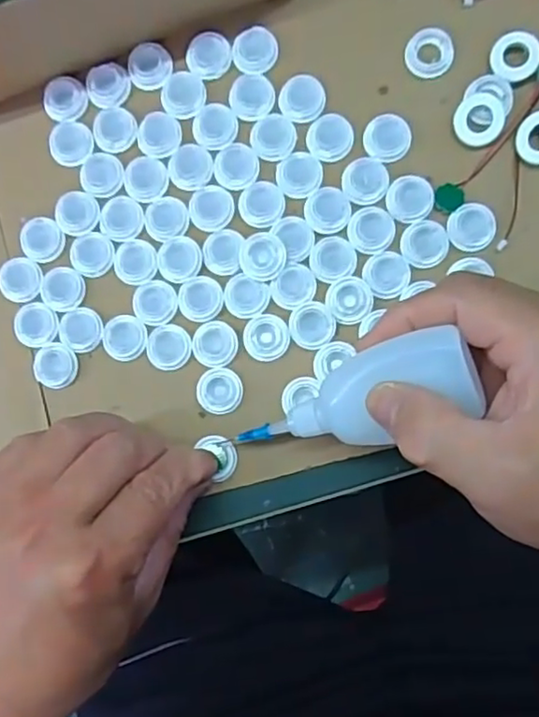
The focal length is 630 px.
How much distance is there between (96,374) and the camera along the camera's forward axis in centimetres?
32.5

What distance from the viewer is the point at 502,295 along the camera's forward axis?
0.241 m

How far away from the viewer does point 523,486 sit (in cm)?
22.4

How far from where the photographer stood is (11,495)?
250mm

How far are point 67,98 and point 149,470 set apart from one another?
20.2cm

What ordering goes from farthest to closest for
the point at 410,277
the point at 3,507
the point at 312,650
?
the point at 312,650
the point at 410,277
the point at 3,507

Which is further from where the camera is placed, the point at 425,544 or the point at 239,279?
the point at 425,544

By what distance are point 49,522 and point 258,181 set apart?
7.64 inches

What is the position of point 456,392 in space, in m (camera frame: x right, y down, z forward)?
(0.073, 0.014, 0.248)

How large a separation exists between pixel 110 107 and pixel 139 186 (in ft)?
0.144

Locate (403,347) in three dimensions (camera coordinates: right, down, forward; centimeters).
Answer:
(5.3, -0.3, 25.5)

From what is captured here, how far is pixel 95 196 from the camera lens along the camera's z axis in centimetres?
33.8

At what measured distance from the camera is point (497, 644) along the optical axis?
0.389 meters

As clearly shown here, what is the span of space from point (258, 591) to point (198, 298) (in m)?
0.237

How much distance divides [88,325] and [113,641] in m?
0.157

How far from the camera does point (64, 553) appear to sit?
0.231 m

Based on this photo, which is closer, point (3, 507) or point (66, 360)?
point (3, 507)

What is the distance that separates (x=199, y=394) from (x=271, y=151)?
0.126 m

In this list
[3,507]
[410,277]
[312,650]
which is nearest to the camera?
[3,507]

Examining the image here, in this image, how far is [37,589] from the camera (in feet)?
0.763

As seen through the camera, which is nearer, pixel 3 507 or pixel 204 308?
pixel 3 507

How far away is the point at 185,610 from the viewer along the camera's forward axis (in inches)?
16.72

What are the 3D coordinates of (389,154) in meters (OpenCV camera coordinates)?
(0.059, -0.097, 0.328)
